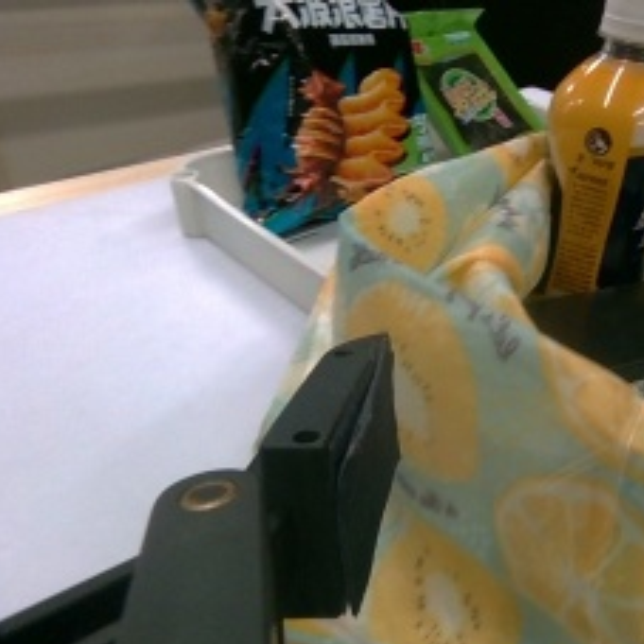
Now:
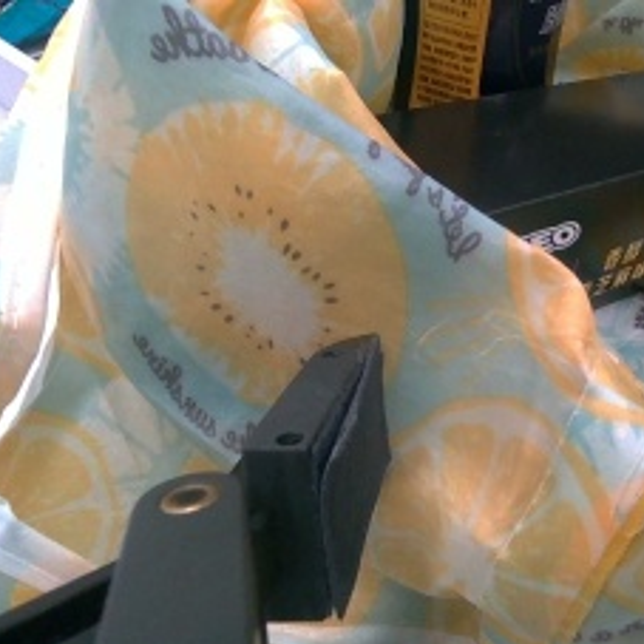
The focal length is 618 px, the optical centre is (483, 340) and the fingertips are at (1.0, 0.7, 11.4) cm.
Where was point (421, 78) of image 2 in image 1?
[557, 273]
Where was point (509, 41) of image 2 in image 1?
[618, 252]
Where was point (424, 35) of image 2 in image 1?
[561, 247]
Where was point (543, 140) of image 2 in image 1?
[637, 320]
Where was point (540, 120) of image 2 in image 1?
[634, 306]
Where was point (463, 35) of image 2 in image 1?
[588, 249]
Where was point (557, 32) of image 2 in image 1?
out of view
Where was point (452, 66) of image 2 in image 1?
[578, 267]
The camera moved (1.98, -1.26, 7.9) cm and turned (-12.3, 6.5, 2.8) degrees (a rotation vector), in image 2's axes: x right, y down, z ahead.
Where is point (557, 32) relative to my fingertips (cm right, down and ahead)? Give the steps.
Same point in image 1: out of view, so can't triangulate
Depth ~ 18.7 cm
Right of the camera = (x - centre x) * depth / focal length = (557 - 483) * 18.7 / 618 = 2.2 cm
Down from the camera = (y - centre y) * depth / focal length = (32 - 340) * 18.7 / 618 = -9.3 cm
Offset = (right, down, depth) - fingertips = (2.2, -9.3, 18.7) - (1.0, 0.7, 11.4) = (1.2, -10.0, 7.3) cm
Between the fingers? no
